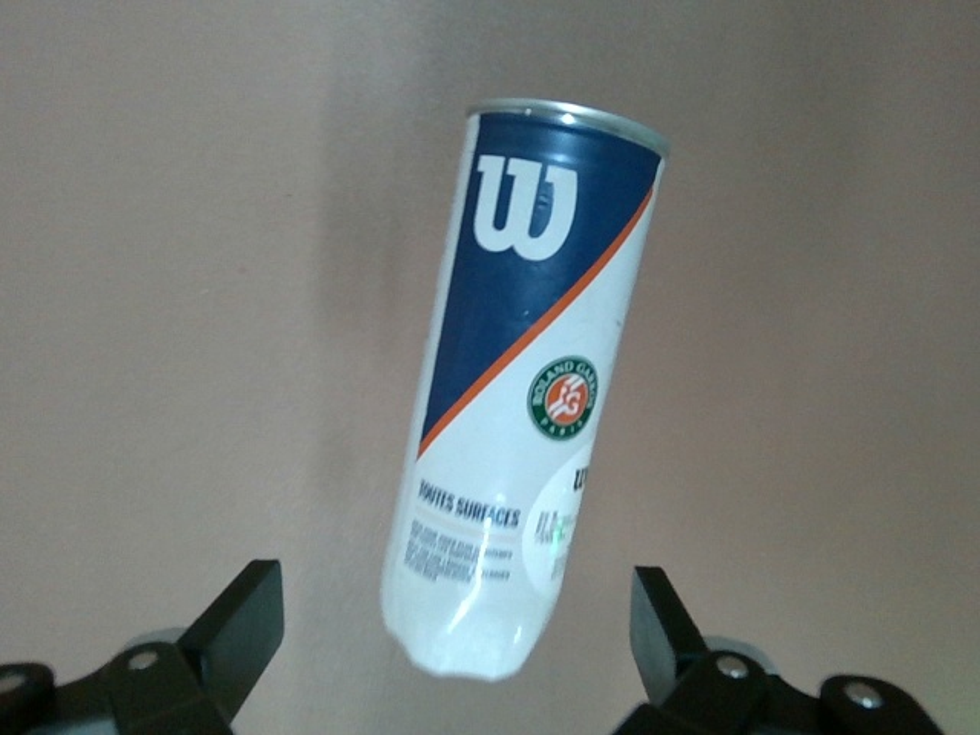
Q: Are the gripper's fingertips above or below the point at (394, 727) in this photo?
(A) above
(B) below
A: (A) above
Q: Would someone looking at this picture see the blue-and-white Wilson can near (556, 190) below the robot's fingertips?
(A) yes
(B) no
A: (B) no
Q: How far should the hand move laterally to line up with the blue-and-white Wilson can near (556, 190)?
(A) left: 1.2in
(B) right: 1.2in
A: (B) right: 1.2in
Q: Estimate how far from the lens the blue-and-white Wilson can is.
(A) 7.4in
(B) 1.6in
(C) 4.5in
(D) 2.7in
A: (A) 7.4in
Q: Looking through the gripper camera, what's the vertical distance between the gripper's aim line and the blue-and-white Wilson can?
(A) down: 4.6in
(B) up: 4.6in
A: (B) up: 4.6in
